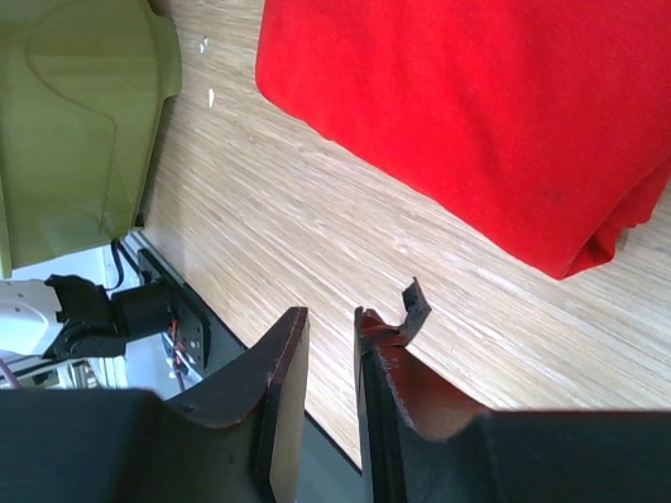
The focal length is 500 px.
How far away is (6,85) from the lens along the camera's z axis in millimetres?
378

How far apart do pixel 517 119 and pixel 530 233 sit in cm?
4.3

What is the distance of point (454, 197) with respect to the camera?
0.213 metres

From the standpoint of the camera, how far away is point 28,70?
1.257ft

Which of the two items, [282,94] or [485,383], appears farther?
[282,94]

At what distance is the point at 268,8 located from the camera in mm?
278

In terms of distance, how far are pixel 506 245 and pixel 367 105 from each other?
9.4 centimetres

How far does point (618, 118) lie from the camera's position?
157mm

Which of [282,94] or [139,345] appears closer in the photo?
[282,94]

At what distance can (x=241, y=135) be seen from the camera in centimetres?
40.2

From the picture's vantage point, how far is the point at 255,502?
0.063 metres

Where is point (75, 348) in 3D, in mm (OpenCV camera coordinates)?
(-267, 99, 506)

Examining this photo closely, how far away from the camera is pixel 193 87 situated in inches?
17.79

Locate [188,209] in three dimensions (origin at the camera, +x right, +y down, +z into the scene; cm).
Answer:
(-15.5, -4.5, 52.3)

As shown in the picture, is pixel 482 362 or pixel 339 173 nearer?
pixel 482 362

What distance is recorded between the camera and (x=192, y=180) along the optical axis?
0.501 m

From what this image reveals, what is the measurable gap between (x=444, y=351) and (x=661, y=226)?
132 millimetres

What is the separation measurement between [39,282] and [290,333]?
488 millimetres

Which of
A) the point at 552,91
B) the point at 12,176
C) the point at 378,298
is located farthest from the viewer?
the point at 12,176

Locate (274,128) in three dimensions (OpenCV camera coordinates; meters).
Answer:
(-0.044, -0.090, 0.363)

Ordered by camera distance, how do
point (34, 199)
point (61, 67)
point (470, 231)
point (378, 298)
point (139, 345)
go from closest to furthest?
point (470, 231) < point (378, 298) < point (61, 67) < point (34, 199) < point (139, 345)

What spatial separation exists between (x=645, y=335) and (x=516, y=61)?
11.6 cm

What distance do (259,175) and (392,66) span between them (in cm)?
19.4
